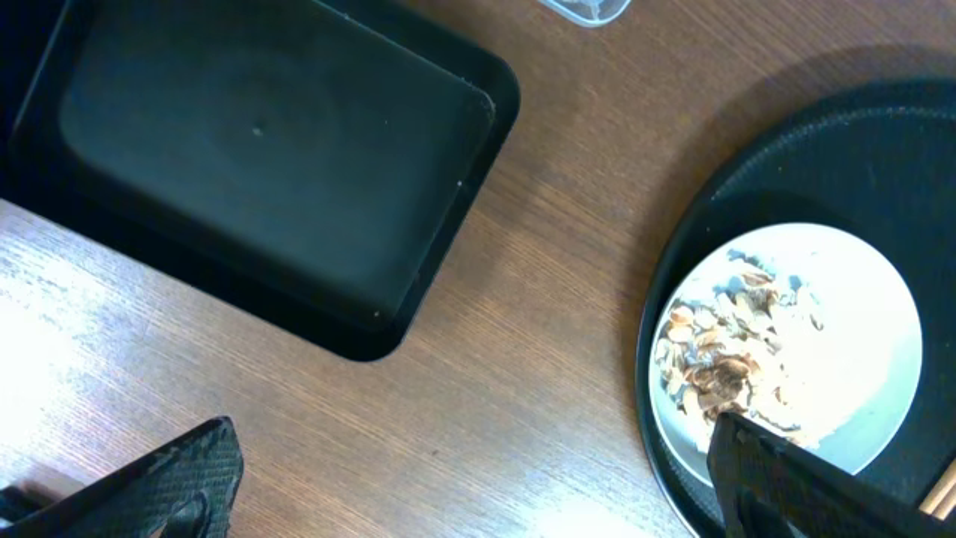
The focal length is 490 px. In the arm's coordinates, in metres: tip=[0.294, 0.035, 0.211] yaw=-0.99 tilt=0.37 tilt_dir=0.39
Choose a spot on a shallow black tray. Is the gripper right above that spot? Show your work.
Shallow black tray: pixel (269, 165)
Going straight down, the gripper lands at: (452, 290)
Error right in the image ≈ -0.115 m
Error up in the image ≈ 0.079 m
Image right, in the arm's axes = (cos(yaw), sin(yaw)) = (cos(-0.99), sin(-0.99)) = (0.549, -0.836)
Image up, in the arm's axes = (-sin(yaw), cos(yaw)) = (0.836, 0.549)
Move = error right · image right + error up · image up = -0.115 · (0.549, -0.836) + 0.079 · (0.836, 0.549) = (0.003, 0.140) m
Goal = tip + move = (0.294, 0.035) + (0.003, 0.140) = (0.297, 0.175) m
Length of the move = √(0.003² + 0.140²) = 0.140 m
Lined up (within 0.02 m)? 0.140 ≥ 0.02, so no
